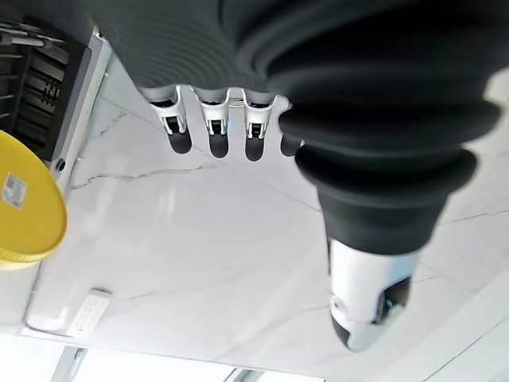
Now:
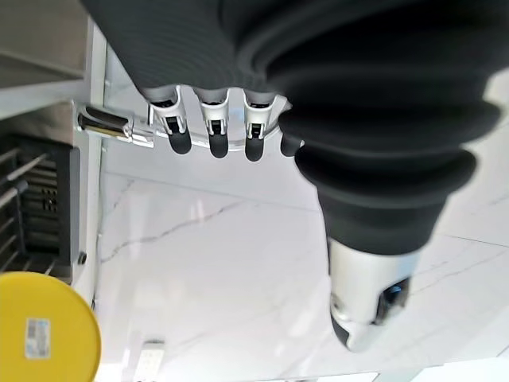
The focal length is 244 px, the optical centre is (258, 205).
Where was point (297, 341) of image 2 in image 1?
[243, 320]
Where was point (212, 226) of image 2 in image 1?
[188, 179]
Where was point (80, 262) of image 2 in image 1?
[58, 167]
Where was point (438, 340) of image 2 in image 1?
[372, 350]
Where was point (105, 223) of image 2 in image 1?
[87, 148]
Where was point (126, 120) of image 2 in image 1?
hidden
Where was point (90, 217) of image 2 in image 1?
[75, 135]
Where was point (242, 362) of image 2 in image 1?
[185, 333]
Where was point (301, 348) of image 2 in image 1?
[245, 330]
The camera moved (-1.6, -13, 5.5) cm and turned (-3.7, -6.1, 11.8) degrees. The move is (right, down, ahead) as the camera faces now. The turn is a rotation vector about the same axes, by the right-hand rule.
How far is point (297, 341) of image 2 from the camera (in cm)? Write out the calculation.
Match in image 1: (243, 320)
Lens distortion: small
With the camera's turn undone = (243, 320) rotated by (3.7, 6.1, -11.8) degrees = (291, 300)
Shift in y = 300 - 341 = -41 px
Pixels from centre = 300 - 205 = 95 px
Depth = (focal length * move down - pixels from centre * move ahead) / shift = (244 * (-13) - 95 * 5.5) / (-41) = (-3172 - 522.5) / (-41) = -3694.5 / (-41) = 90.1 cm
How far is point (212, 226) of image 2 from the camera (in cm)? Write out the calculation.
Match in image 1: (188, 179)
Lens distortion: small
With the camera's turn undone = (188, 179) rotated by (3.7, 6.1, -11.8) degrees = (210, 176)
Shift in y = 176 - 226 = -50 px
Pixels from centre = 176 - 205 = -29 px
Depth = (focal length * move down - pixels from centre * move ahead) / shift = (244 * (-13) - (-29) * 5.5) / (-50) = (-3172 - (-159.5)) / (-50) = -3012.5 / (-50) = 60.2 cm
